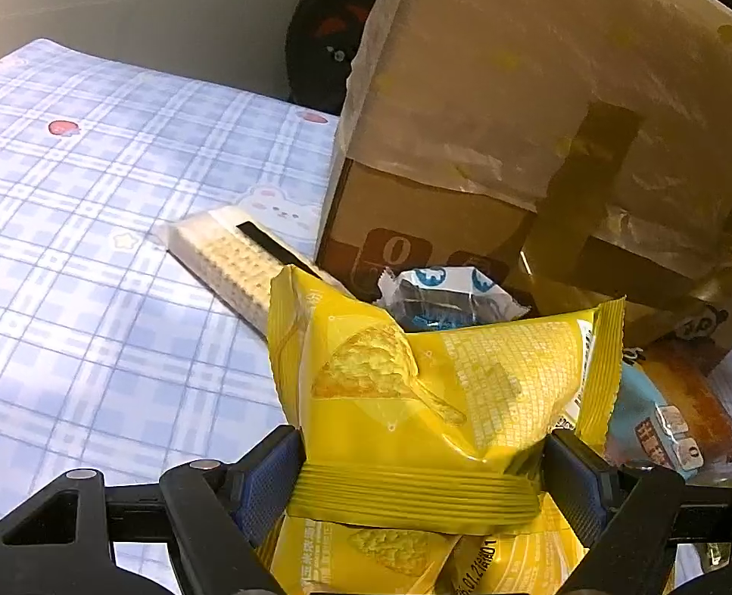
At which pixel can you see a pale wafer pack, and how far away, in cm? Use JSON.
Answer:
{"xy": [228, 254], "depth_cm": 29.6}

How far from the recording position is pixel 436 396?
0.444 feet

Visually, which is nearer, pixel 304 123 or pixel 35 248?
pixel 35 248

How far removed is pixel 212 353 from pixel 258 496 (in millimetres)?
171

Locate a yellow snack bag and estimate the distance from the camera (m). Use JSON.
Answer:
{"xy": [432, 390], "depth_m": 0.137}

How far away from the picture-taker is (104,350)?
0.250m

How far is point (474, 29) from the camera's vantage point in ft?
0.725

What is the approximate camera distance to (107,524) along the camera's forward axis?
7.9cm

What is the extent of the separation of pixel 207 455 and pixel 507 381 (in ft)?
0.472

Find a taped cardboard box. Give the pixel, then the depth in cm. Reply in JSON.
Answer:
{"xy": [584, 110], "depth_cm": 24.0}

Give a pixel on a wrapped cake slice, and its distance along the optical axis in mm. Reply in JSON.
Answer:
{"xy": [689, 398], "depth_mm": 279}

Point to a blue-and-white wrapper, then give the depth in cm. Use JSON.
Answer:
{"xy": [455, 300], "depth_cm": 27.8}

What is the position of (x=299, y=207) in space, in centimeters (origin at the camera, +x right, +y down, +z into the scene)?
(-4.6, -6.1, 38.3)

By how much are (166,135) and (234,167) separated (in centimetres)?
6.7

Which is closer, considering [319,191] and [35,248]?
[35,248]

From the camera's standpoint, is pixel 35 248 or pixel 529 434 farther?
pixel 35 248

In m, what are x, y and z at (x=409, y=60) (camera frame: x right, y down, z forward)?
(0.017, -0.103, 0.233)

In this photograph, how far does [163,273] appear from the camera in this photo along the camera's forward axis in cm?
29.9

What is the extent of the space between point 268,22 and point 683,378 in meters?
1.378

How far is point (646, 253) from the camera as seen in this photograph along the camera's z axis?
282mm

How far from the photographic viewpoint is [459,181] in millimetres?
270

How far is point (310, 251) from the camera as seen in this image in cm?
35.1

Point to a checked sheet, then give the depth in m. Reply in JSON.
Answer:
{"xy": [16, 247], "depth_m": 0.278}
